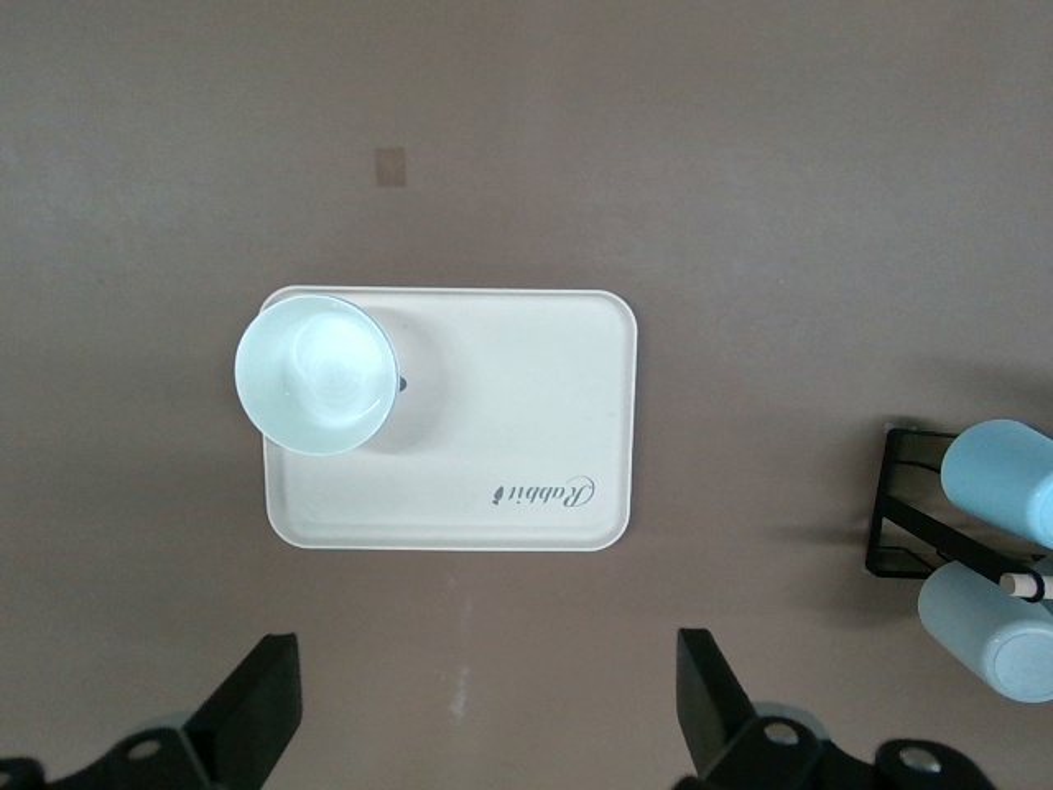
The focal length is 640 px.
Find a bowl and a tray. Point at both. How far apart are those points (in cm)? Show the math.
Bowl: at (318, 371), depth: about 51.0 cm
Tray: at (494, 412), depth: about 53.2 cm
Difference across the image: about 14.4 cm
Depth difference = 53.2 - 51.0 = 2.2 cm
Straight-line distance = sqrt(difference across the image^2 + depth difference^2) = sqrt(14.4^2 + 2.2^2) = 14.6 cm
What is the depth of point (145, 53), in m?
0.48
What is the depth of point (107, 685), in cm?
56.6
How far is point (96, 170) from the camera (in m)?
0.50
